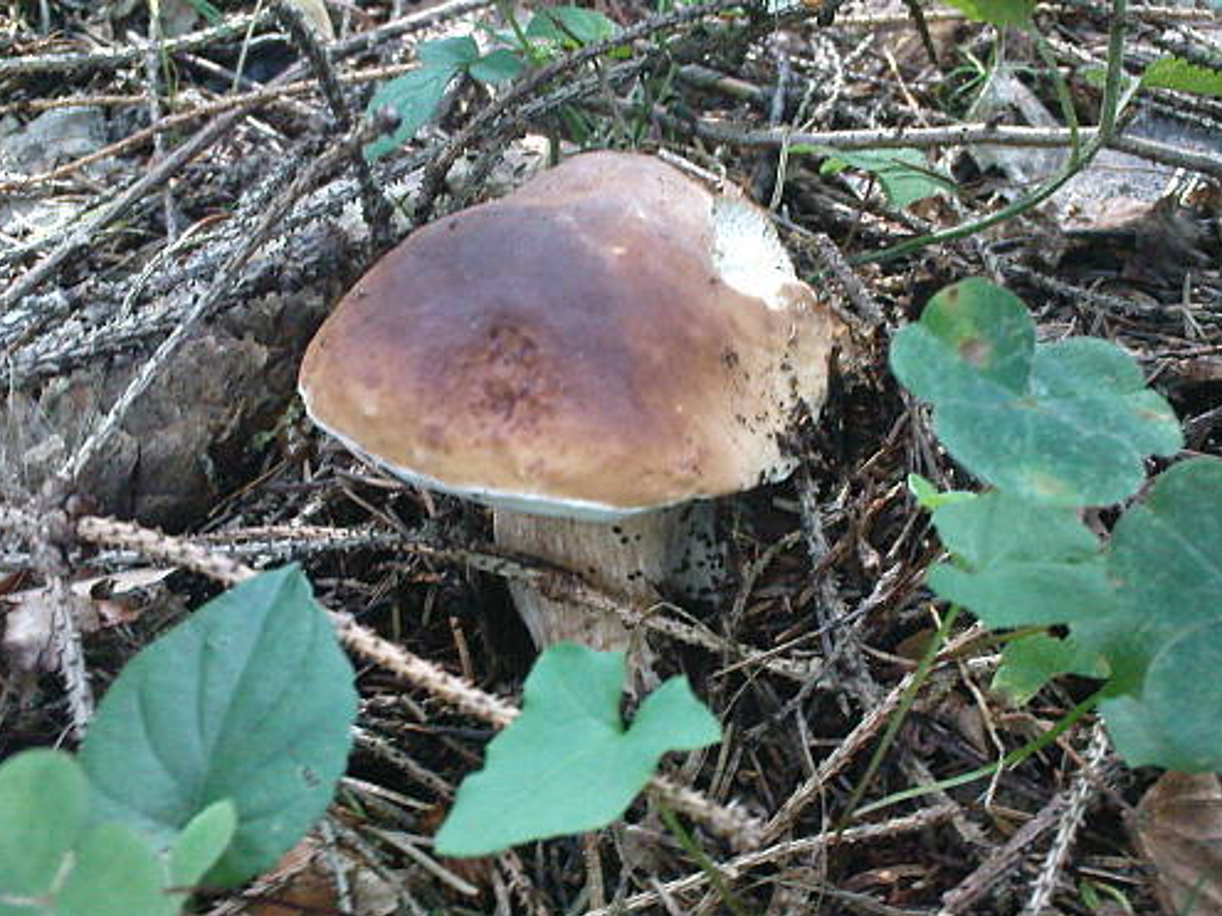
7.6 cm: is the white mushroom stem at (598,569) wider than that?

No

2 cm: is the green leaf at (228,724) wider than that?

Yes

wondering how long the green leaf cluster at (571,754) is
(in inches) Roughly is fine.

Best guess, 2 in.

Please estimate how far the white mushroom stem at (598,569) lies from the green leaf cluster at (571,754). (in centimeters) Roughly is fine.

I'd say 10 cm.

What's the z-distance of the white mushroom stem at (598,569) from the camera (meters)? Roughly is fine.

Maybe 0.35 m.

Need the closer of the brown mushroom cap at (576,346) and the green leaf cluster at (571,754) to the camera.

Closer: the green leaf cluster

